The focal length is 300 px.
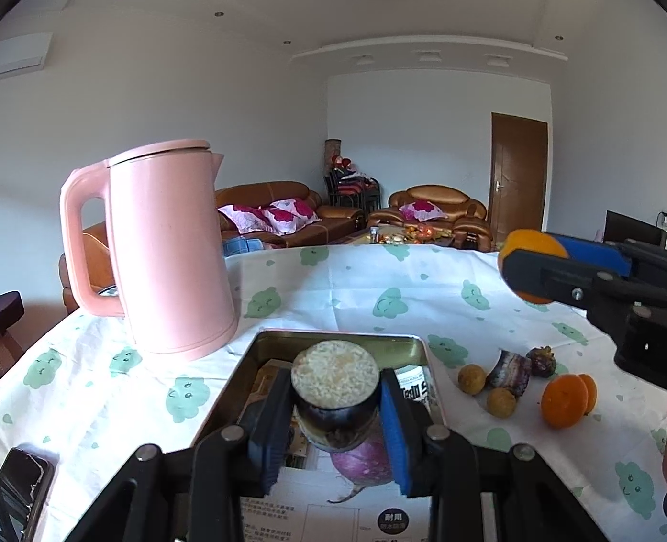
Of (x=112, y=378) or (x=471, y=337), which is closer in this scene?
(x=112, y=378)

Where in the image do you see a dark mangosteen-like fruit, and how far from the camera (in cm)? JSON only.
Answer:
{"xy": [541, 361], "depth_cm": 23.7}

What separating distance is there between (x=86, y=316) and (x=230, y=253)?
4.109 ft

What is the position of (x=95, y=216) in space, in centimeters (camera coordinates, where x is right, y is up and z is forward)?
(-181.6, 48.2, 167.8)

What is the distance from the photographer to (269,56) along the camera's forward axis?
2.997m

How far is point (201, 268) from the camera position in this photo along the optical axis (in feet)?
0.932

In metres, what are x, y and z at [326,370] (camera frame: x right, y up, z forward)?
(-0.003, -0.039, 0.109)

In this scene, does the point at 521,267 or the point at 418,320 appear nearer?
the point at 521,267

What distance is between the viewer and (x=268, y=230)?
97.41 inches

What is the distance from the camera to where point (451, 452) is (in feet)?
0.205

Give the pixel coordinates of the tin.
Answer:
(344, 337)

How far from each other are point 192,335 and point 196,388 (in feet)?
0.213

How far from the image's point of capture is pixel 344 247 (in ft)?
1.533

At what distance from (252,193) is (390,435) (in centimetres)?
310.3

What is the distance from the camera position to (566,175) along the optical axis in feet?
9.038

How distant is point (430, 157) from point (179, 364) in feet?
14.495

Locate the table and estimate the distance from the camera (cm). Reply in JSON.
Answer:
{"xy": [344, 292], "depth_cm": 41.5}

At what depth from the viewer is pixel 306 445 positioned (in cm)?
18.3

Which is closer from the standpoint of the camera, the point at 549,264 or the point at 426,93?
the point at 549,264

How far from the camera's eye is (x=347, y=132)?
440.7cm

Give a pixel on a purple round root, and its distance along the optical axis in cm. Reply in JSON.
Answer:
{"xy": [368, 459], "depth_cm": 13.6}
